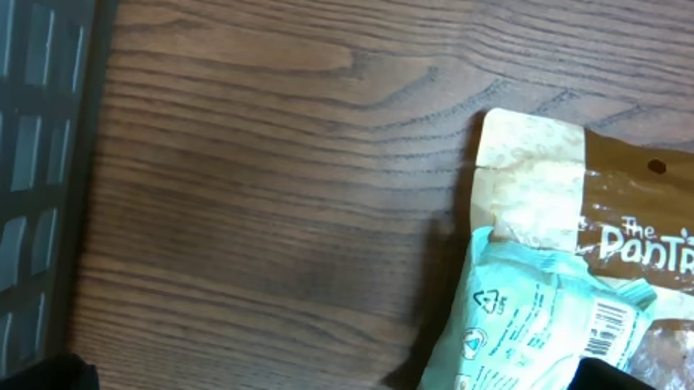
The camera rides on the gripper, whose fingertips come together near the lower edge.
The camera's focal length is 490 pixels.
Input: The teal packet: left or right of the hand?
Output: Right.
Input: Give me the fingertip distance to the PanTree pouch at pixel (672, 218). Answer in cm.
Output: 17.8 centimetres from the fingertips.
